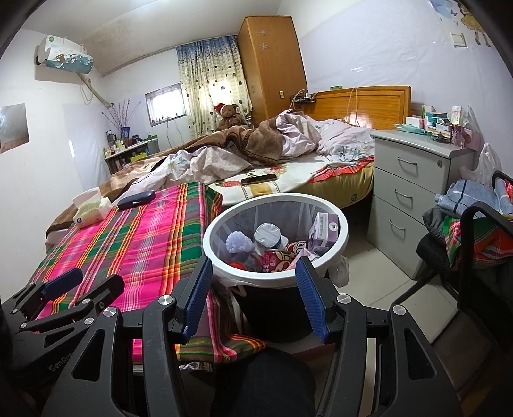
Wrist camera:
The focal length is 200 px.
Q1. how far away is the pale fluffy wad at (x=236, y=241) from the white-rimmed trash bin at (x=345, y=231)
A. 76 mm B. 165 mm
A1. B

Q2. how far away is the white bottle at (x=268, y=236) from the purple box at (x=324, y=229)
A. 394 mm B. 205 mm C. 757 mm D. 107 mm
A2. D

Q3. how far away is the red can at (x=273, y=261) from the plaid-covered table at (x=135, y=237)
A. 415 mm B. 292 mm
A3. B

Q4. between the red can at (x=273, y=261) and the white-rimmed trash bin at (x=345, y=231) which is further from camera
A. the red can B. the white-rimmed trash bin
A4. A

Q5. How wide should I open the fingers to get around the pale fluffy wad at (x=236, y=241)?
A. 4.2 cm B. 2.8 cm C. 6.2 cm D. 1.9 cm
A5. A

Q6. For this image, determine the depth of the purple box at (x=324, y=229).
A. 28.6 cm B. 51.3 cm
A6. A

